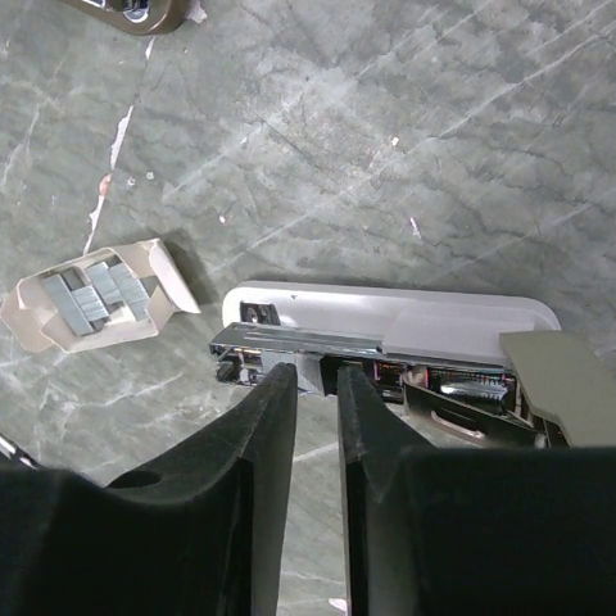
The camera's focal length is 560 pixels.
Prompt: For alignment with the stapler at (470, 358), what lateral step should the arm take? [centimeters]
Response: 4cm right

